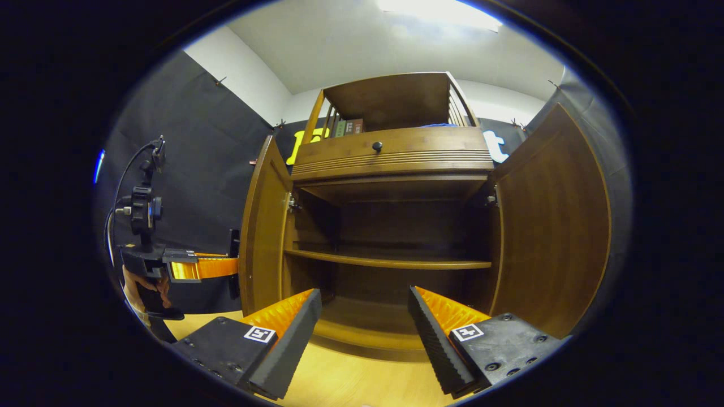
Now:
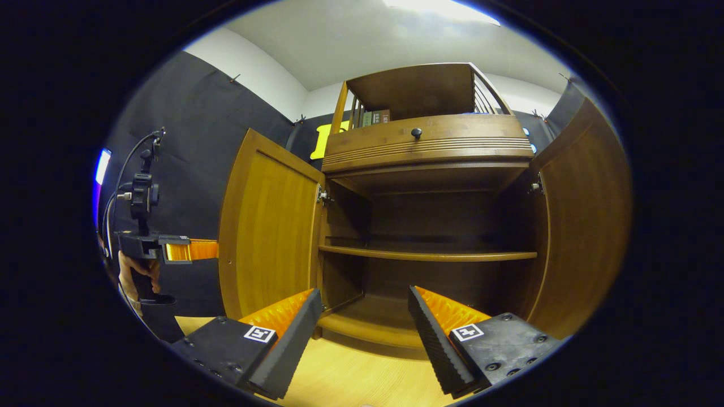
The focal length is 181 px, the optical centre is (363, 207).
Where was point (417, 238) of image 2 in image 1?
[383, 244]
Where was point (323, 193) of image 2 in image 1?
[292, 201]
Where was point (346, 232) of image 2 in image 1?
[315, 238]
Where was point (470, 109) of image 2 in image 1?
[444, 120]
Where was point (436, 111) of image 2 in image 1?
[410, 121]
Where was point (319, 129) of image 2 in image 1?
[296, 134]
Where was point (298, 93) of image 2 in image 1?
[281, 96]
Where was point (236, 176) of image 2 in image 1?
moved
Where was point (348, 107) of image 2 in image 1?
[323, 115]
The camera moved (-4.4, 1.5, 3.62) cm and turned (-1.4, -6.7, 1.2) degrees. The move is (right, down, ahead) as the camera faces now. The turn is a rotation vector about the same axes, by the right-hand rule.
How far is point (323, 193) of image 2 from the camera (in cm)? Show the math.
Match in image 1: (292, 201)
Lens distortion: small
With the camera's turn undone = (292, 201) rotated by (1.4, 6.7, -1.2) degrees = (315, 198)
Disparity in x = 315 - 323 = -8 px, too small to triangulate
Depth: about 49.9 cm
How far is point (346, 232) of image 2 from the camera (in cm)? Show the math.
Match in image 1: (315, 238)
Lens distortion: small
With the camera's turn undone = (315, 238) rotated by (1.4, 6.7, -1.2) degrees = (338, 234)
Disparity in x = 338 - 346 = -8 px, too small to triangulate
Depth: about 63.2 cm
